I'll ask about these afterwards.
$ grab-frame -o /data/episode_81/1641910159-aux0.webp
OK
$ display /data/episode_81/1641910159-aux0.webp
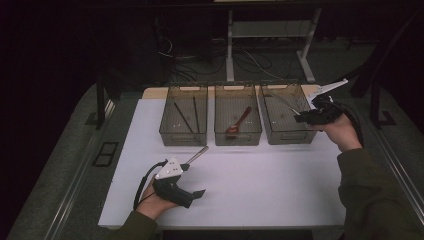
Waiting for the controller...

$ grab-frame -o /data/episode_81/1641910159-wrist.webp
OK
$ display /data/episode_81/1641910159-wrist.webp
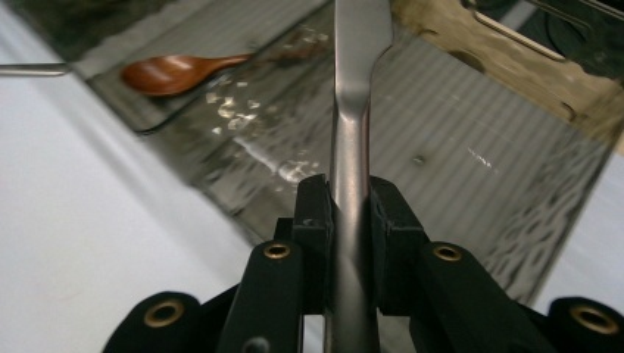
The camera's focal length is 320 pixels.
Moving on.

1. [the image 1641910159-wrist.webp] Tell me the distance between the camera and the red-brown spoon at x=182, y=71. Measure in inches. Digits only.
10.1
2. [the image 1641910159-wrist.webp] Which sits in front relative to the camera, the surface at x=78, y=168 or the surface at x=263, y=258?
surface at x=263, y=258
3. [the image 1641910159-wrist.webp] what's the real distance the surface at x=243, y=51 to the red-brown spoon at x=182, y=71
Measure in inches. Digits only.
2.4
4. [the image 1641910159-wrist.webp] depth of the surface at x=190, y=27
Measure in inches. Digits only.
12.0
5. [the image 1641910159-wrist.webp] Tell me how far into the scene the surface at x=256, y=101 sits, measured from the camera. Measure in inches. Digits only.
10.3
